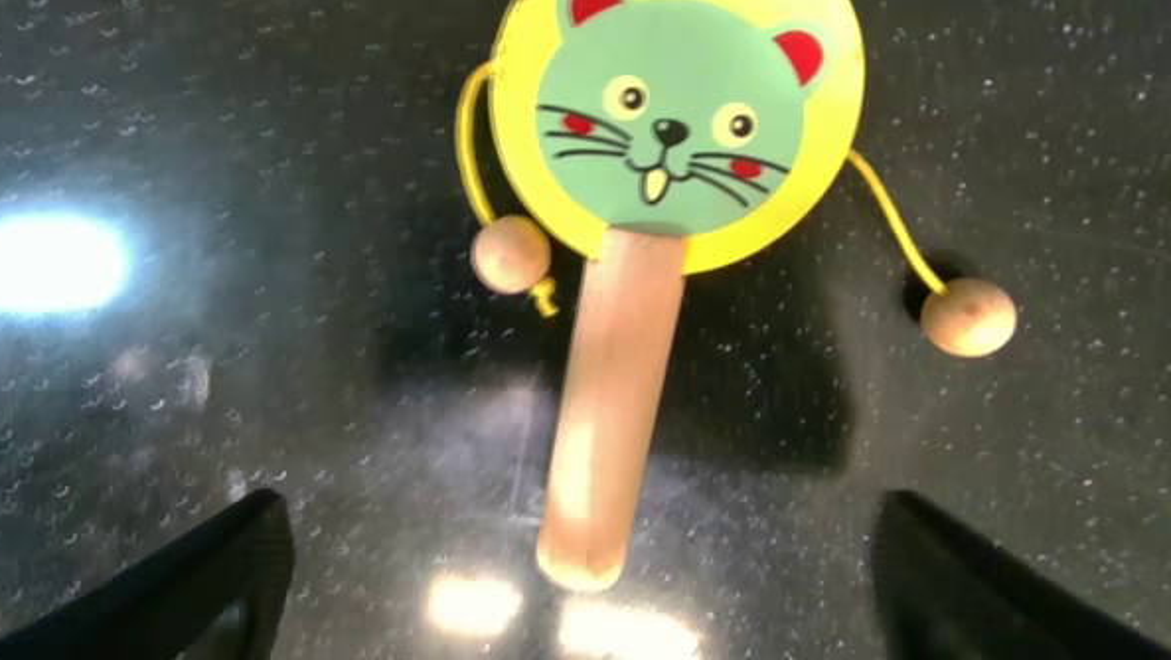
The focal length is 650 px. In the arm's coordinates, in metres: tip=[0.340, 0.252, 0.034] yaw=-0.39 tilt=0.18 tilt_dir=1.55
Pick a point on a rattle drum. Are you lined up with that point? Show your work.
Rattle drum: pixel (690, 127)
Where the gripper would land: (541, 481)
Gap right in the picture ~ 0.020 m
Gap up in the picture ~ 0.057 m
Picture right, in the arm's axes = (cos(yaw), sin(yaw)) = (cos(-0.39), sin(-0.39)) = (0.925, -0.380)
Picture up, in the arm's axes = (-sin(yaw), cos(yaw)) = (0.380, 0.925)
Move = gap right * picture right + gap up * picture up = 0.020 * (0.925, -0.380) + 0.057 * (0.380, 0.925) = (0.040, 0.045) m
Goal = tip + move = (0.340, 0.252) + (0.040, 0.045) = (0.380, 0.297) m
Length of the move = sqrt(0.040**2 + 0.045**2) = 0.060 m
Lined up (within 0.02 m)? 0.060 >= 0.02, so no
